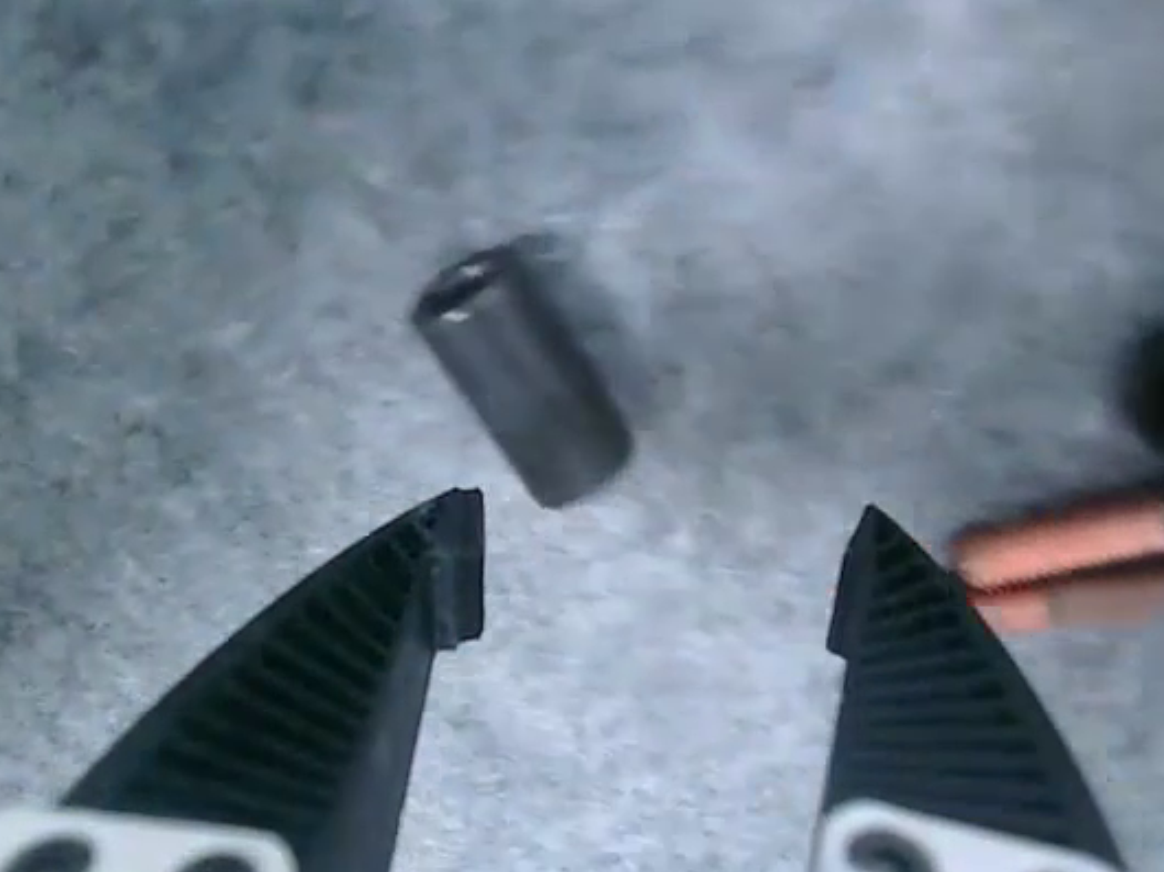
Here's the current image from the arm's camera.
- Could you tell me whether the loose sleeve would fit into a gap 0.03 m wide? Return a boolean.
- True
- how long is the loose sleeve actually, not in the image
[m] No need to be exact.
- 0.04 m
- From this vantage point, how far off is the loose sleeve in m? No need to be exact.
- 0.13 m
